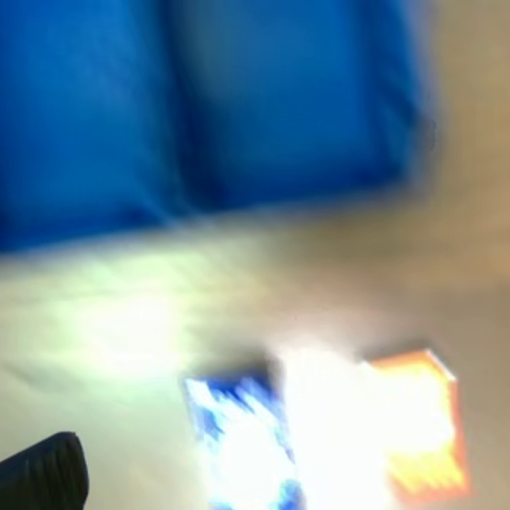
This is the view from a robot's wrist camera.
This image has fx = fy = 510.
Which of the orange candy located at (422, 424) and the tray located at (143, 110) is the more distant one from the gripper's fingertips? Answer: the tray
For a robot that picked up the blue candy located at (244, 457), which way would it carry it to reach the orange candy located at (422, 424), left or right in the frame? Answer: right
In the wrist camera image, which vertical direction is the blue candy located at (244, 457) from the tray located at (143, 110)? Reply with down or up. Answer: down
